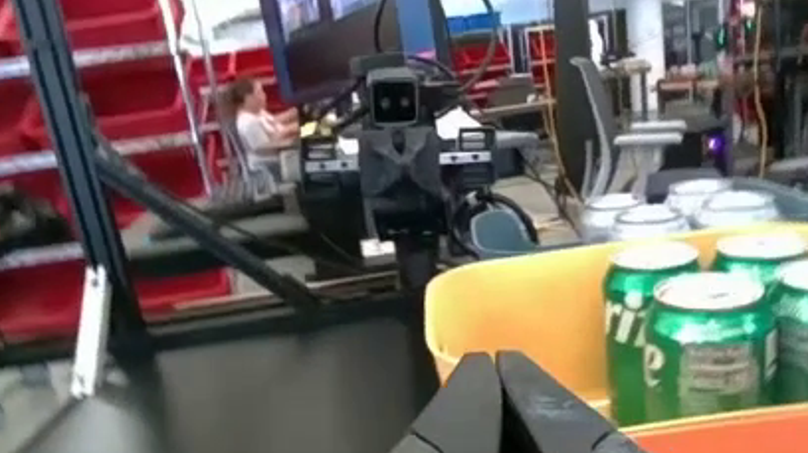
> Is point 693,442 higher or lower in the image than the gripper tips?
lower
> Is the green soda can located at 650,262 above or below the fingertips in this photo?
above
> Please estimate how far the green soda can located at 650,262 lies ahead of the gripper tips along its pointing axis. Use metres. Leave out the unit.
0.282
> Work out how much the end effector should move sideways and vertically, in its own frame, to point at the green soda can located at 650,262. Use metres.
0.128 right and 0.080 down
